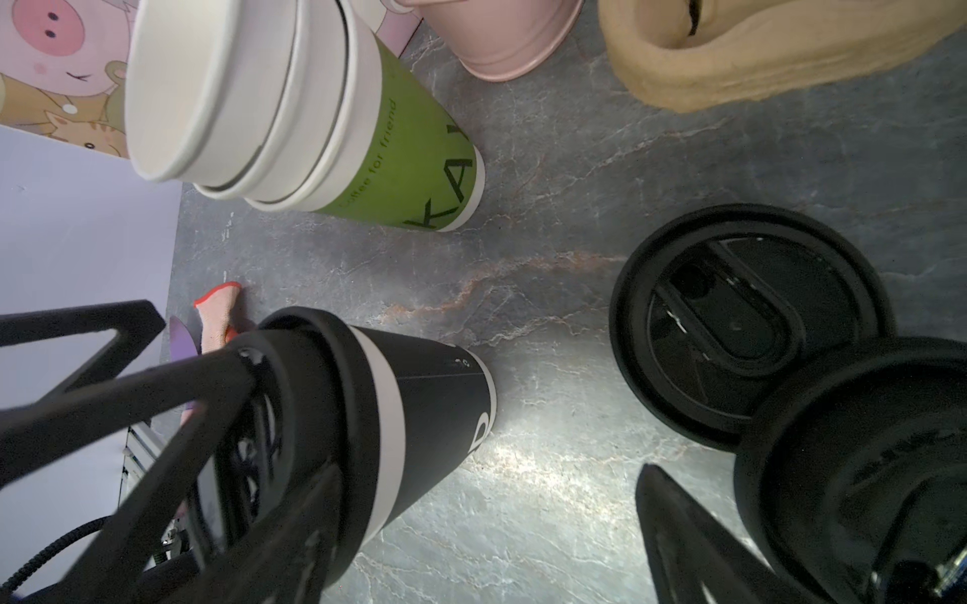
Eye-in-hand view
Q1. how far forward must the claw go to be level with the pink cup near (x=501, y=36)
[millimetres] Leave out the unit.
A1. 154

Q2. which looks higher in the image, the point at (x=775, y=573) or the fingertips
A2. the fingertips

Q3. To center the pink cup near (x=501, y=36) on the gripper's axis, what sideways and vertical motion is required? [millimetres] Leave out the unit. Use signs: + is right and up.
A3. 6, 121

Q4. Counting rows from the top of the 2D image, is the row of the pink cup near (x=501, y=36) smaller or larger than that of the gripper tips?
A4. smaller

